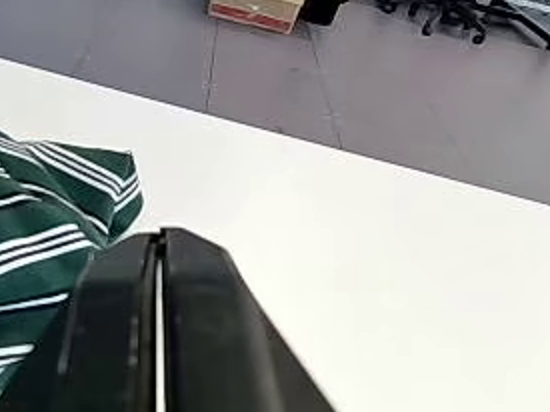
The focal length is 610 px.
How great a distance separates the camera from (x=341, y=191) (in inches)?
16.46

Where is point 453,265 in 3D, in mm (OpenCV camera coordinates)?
(105, 35, 388)

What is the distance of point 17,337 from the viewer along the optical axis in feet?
0.711

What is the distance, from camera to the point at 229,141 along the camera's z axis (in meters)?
0.426

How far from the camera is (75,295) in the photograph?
0.073 m

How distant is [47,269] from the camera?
225 millimetres

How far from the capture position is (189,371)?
6.4cm

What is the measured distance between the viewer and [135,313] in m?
0.071

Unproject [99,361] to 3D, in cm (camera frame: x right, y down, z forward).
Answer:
(-1.9, 1.7, 6.4)

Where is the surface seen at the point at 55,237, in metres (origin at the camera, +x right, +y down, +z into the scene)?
(-0.087, 0.013, 0.232)

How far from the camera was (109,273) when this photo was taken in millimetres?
79

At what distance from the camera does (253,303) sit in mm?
75
